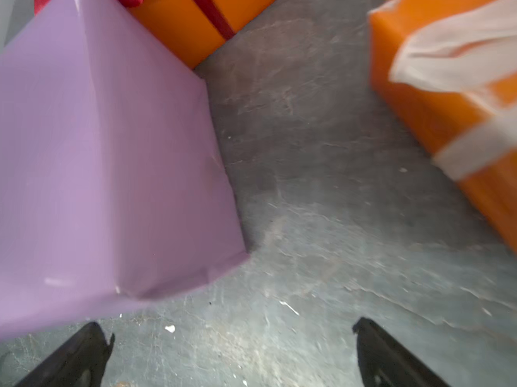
Does moving the lilac box at (67,179) to the image centre require increasing its x-coordinate?
=> yes
Suppose you trimmed away the left half of the picture. Would most of the small orange cube at (509,135) remain?
=> yes
